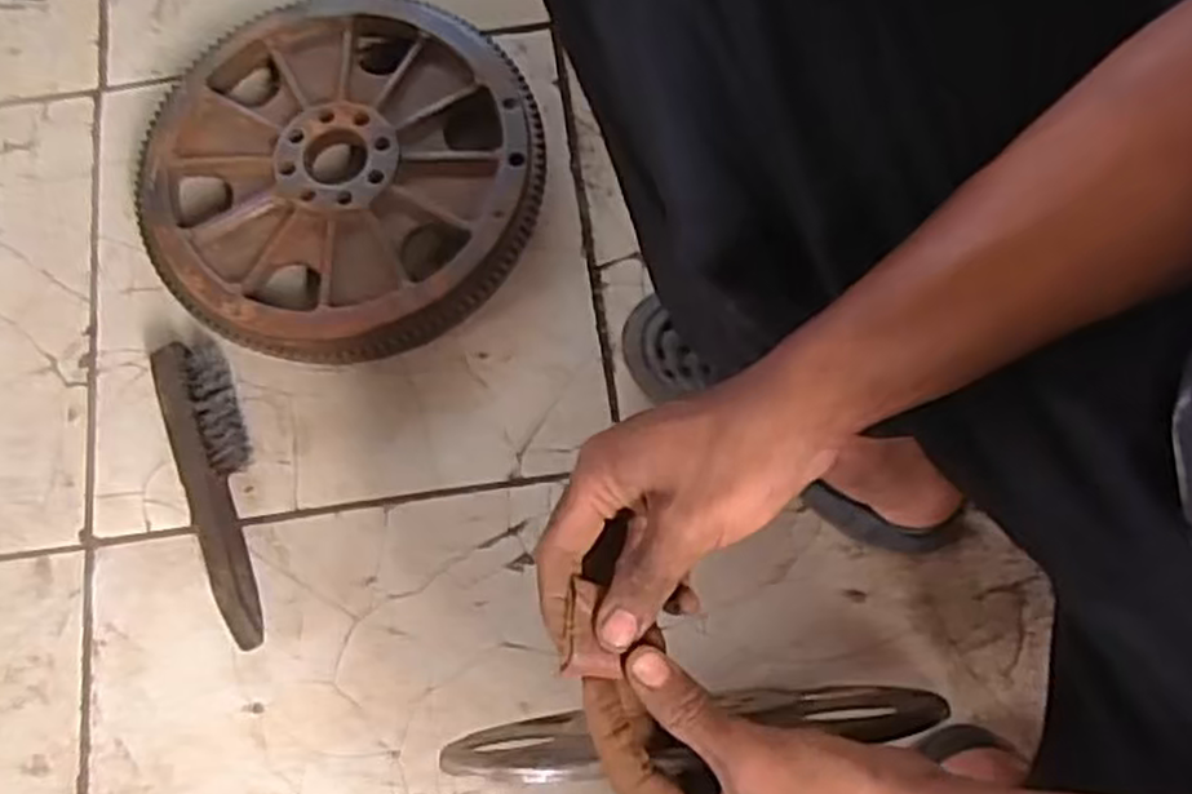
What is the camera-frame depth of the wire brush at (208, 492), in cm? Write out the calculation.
Opposite edges: (176, 337), (260, 648)
Real size across the line of sight ≈ 24.1 cm
Size in the image = √((260 - 176)² + (648 - 337)²) = 322 px
Focal length ≈ 970 px
Distance from the camera = focal length × real size / size in the image = 970 × 24.1 / 322 = 72.6 cm
